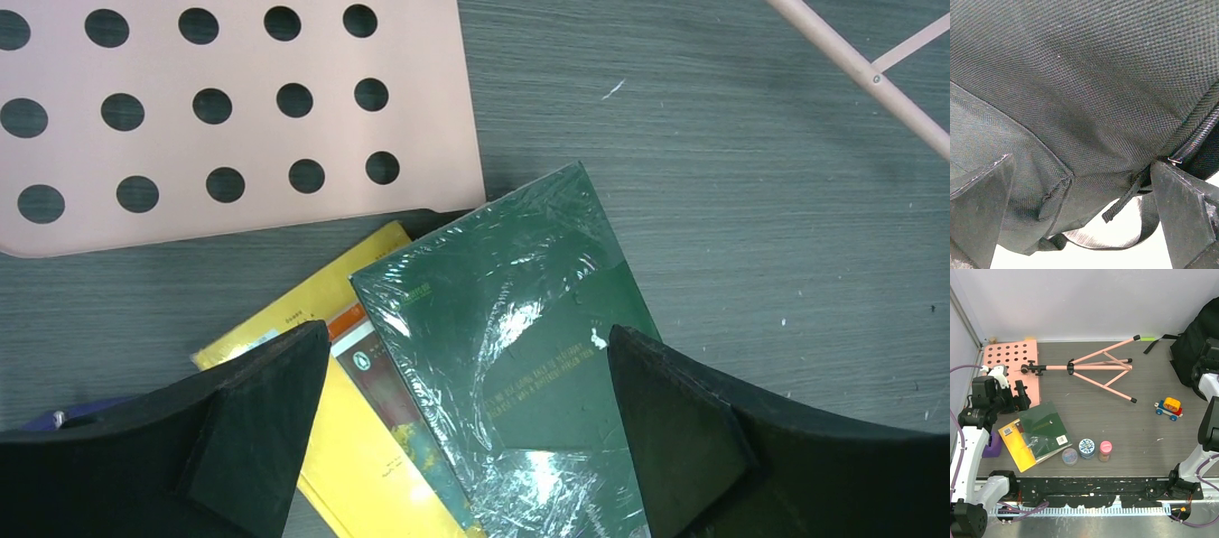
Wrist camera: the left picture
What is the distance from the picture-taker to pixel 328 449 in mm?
305

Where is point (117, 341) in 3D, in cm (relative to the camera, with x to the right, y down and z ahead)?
(-21.4, 4.3, 28.8)

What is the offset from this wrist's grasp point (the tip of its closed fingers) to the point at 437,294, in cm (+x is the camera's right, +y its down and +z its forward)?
(-1.7, -0.6, 10.9)

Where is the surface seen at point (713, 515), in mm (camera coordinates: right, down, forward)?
(41, 42, 83)

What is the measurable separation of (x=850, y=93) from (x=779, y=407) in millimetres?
473

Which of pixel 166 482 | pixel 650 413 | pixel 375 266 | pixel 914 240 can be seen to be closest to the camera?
pixel 166 482

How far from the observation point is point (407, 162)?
0.939 ft

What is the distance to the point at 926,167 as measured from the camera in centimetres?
44.1

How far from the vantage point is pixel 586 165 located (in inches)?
14.16

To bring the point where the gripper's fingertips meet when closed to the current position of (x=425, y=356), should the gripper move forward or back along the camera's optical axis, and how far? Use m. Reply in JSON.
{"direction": "forward", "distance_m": 0.107}

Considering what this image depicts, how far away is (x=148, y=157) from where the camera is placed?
25.4cm

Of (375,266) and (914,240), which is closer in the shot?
(375,266)

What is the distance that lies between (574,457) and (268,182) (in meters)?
0.233

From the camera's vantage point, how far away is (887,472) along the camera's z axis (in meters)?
0.050

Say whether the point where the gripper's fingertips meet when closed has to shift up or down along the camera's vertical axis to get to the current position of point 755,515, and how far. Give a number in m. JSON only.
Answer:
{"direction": "down", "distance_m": 0.018}

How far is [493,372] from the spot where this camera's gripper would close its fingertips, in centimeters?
12.4

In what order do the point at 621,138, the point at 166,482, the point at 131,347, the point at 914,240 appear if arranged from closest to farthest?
the point at 166,482 → the point at 131,347 → the point at 621,138 → the point at 914,240

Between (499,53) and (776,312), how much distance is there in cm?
30.8

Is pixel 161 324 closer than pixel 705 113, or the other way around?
pixel 161 324

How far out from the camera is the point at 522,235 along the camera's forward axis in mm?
273

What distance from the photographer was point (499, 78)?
342mm

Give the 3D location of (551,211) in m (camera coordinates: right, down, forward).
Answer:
(0.044, -0.034, 0.279)

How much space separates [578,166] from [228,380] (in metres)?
0.236

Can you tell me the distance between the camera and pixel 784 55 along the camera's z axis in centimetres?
40.2

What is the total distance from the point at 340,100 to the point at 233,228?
0.094m

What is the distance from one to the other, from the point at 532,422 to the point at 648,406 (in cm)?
16.9

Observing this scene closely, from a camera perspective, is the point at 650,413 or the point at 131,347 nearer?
the point at 650,413
